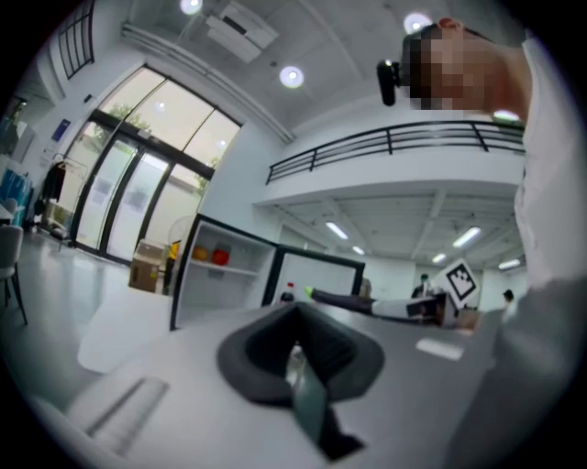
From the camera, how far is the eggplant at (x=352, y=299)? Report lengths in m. 0.2 meters
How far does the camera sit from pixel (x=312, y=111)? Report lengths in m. 3.1 meters
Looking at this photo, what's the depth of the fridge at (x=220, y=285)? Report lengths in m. 0.7 meters
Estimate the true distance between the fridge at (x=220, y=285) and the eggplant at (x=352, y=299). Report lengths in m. 0.7 meters
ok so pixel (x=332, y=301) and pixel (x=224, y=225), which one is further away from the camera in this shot pixel (x=224, y=225)
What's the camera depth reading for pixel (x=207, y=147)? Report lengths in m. 2.6 meters
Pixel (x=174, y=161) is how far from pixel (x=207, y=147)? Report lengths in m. 0.8 meters
